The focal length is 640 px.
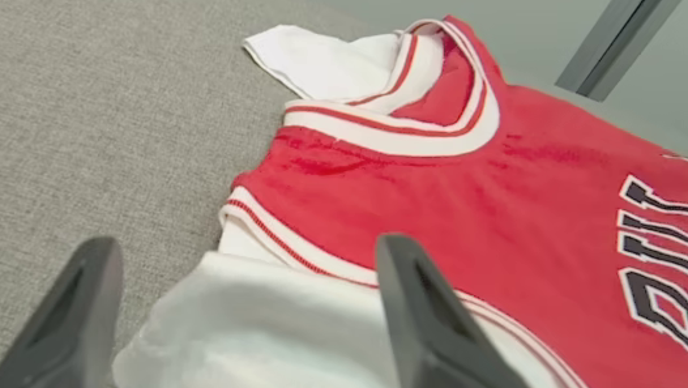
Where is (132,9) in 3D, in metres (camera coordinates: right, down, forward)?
(-0.105, -0.092, 0.313)

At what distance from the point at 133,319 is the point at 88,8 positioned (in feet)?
0.615

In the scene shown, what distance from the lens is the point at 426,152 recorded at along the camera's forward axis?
276mm

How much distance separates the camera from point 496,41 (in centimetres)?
74.2

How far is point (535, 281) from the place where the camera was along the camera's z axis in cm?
24.7

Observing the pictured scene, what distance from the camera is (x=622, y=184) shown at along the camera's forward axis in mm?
302

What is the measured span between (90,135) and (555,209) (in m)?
0.192

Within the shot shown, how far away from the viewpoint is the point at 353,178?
250 mm

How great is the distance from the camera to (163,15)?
0.321 meters

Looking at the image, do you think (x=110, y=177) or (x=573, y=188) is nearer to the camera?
(x=110, y=177)

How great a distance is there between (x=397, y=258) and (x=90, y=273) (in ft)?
0.151

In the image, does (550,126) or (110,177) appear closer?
(110,177)

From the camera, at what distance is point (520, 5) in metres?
0.720

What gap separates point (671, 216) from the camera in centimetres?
29.0

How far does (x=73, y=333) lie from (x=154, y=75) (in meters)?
0.209

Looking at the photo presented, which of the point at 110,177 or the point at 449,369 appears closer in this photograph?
the point at 449,369

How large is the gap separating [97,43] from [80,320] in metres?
0.225

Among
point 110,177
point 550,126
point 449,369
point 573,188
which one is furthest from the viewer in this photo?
point 550,126

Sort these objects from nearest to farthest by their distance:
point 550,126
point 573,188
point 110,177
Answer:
point 110,177, point 573,188, point 550,126

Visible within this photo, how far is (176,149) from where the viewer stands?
0.237 m

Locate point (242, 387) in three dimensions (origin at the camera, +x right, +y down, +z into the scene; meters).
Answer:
(-0.026, 0.051, 0.164)

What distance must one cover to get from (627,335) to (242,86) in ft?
0.600

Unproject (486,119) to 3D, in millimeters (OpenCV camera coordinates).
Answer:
(66, -34, 308)
